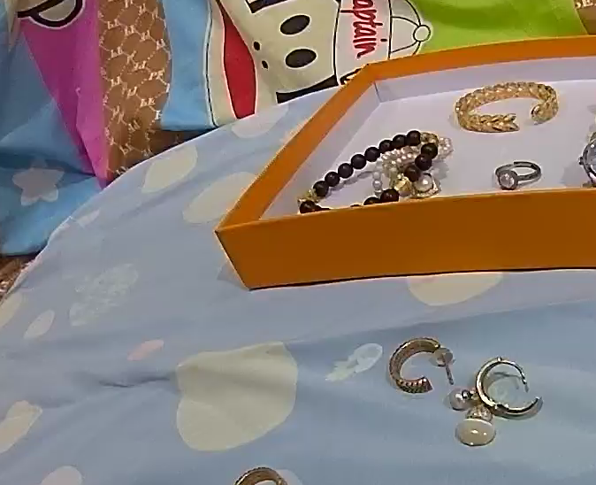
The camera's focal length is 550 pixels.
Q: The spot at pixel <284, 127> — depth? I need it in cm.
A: 40.3 centimeters
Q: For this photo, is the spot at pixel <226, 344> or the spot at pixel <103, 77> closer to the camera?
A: the spot at pixel <226, 344>
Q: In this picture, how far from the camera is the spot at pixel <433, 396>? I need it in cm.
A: 14.9 centimeters
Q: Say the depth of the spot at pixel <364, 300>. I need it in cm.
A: 19.9 centimeters
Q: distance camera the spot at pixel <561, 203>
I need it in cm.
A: 15.8 centimeters
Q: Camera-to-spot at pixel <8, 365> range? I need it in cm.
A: 30.5 centimeters
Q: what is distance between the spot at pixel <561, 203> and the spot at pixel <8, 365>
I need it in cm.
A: 31.2 centimeters
